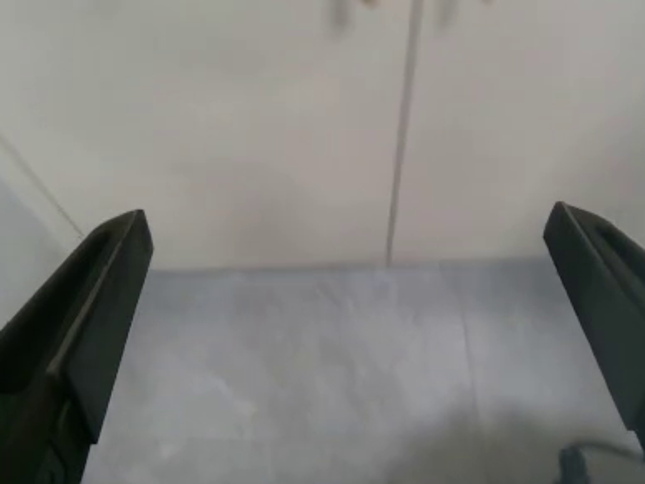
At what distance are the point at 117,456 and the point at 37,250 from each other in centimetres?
31.4

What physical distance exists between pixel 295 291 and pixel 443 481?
0.346 metres

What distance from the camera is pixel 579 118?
1.744 feet

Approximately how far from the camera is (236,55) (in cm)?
44.6

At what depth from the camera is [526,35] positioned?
0.443 metres

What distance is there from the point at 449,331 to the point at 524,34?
495 millimetres

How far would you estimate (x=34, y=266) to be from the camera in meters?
0.628

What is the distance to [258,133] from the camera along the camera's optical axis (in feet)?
1.733

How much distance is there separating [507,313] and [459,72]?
480 millimetres

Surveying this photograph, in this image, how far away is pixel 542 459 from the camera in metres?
0.733

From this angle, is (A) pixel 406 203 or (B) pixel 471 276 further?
(B) pixel 471 276

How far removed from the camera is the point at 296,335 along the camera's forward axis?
2.731ft

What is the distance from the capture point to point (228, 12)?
0.411 meters

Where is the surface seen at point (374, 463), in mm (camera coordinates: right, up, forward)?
(71, -300, 739)

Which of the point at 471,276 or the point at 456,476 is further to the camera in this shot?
the point at 471,276

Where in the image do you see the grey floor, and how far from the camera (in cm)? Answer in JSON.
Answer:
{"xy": [313, 393], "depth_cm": 78.9}

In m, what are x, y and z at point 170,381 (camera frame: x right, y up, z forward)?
(-0.224, -0.205, 0.796)

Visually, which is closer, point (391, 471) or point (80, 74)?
point (80, 74)
